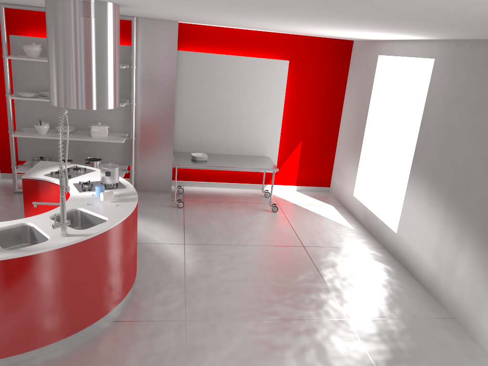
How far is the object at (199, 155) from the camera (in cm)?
630.0
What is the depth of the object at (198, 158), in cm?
631.2
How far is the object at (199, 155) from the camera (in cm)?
630.3
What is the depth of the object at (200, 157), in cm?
630.6
